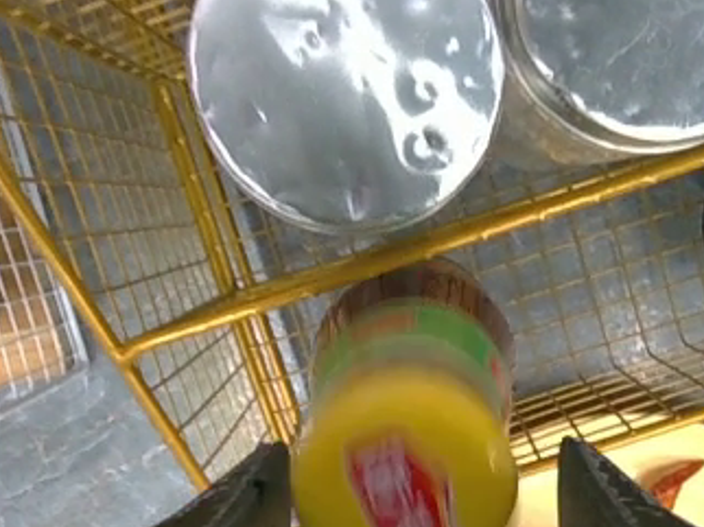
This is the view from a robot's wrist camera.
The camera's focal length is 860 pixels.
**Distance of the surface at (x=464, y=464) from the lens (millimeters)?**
roughly 116 millimeters

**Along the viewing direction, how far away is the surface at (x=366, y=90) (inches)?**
roughly 6.1 inches

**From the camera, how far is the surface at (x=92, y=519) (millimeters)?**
roughly 364 millimeters

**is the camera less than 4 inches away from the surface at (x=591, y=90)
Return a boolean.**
false

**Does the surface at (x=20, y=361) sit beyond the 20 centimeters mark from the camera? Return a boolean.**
true

